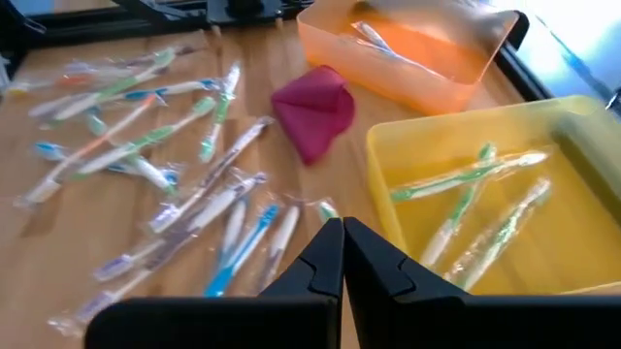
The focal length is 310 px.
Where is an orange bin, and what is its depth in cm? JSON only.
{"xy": [417, 69], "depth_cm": 37.2}
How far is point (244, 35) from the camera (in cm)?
52.0
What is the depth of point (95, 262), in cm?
30.8
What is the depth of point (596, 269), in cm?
28.9
